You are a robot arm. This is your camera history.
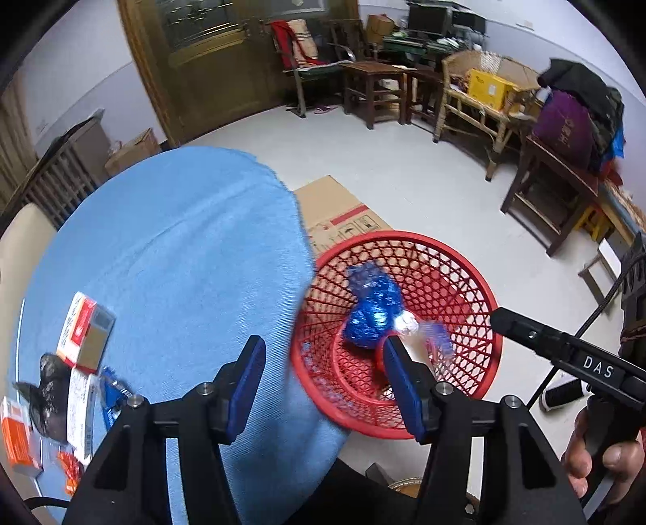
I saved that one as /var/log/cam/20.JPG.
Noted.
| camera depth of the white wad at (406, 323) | 322mm |
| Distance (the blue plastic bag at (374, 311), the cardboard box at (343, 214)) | 273mm |
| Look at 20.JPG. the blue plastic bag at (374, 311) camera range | 316mm |
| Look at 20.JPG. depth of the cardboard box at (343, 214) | 521mm |
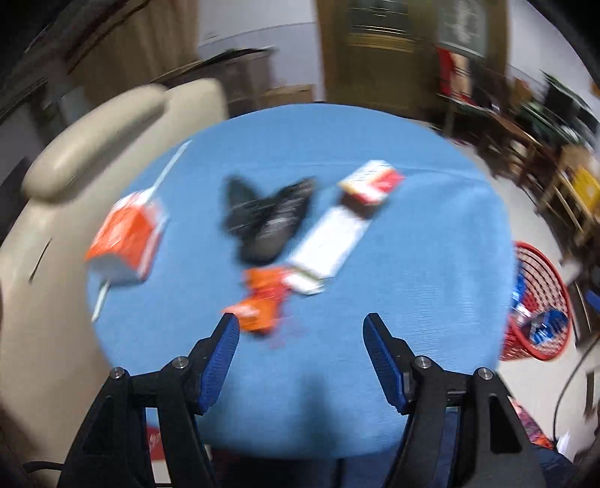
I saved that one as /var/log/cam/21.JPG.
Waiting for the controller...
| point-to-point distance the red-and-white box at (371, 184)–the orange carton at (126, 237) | 322mm |
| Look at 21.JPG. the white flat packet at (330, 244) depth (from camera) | 255mm |
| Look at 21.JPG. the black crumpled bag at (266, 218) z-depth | 251mm |
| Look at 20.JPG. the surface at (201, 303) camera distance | 220mm |
